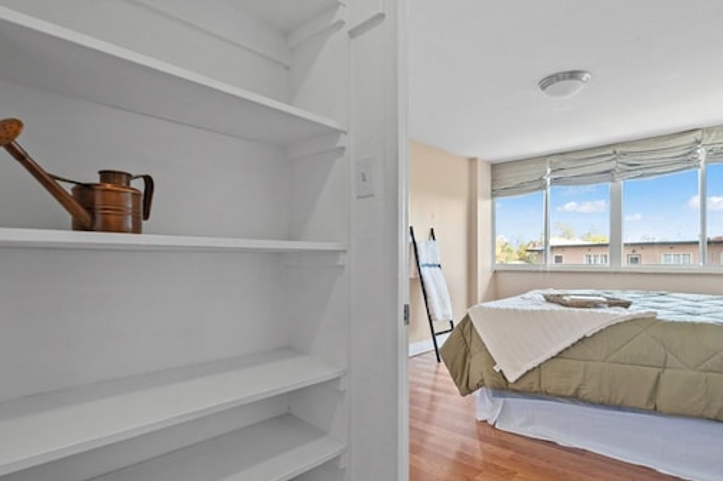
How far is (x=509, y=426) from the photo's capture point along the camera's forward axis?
2.39 metres

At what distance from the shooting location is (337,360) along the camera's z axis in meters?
1.26

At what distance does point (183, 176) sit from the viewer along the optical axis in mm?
1178

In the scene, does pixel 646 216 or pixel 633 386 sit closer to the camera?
pixel 633 386

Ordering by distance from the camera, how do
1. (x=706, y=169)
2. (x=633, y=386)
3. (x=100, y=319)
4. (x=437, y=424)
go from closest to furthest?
1. (x=100, y=319)
2. (x=633, y=386)
3. (x=437, y=424)
4. (x=706, y=169)

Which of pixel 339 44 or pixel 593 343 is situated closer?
pixel 339 44

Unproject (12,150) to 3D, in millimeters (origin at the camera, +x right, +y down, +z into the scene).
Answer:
(-631, -161, 721)

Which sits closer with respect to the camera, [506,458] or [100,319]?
[100,319]

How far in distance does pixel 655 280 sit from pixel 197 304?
4896 mm

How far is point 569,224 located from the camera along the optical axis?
5.10 metres

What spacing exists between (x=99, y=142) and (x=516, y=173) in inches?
205

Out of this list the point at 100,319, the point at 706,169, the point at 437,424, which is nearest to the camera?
the point at 100,319

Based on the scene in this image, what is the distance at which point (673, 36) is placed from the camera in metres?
2.41

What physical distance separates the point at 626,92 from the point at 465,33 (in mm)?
1708

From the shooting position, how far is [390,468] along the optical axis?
1.12 metres

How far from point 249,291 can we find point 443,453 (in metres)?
1.50

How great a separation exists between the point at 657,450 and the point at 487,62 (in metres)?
2.45

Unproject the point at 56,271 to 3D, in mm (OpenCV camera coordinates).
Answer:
(-728, 76, 942)

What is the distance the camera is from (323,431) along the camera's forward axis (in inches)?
50.2

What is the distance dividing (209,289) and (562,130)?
4.10 metres

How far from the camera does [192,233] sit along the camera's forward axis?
1.18m

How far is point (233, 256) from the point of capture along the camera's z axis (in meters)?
1.28

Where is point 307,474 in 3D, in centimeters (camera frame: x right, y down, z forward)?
(-18, 79, 131)
